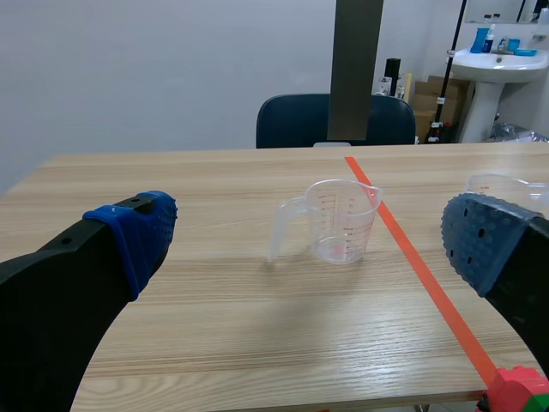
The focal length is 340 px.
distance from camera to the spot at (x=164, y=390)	29.7cm
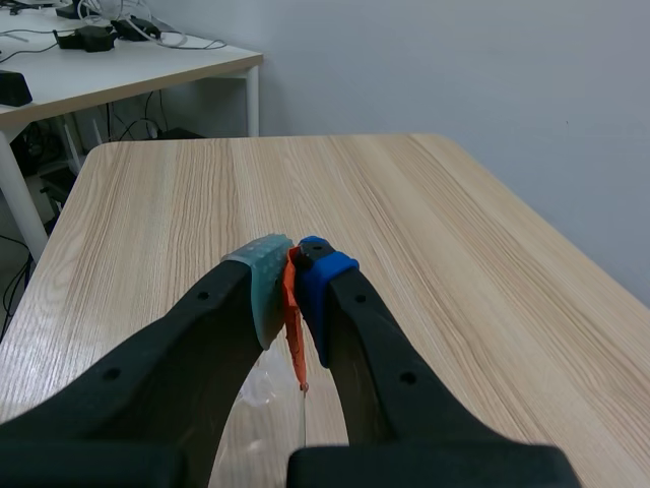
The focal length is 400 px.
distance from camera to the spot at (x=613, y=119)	75.1cm
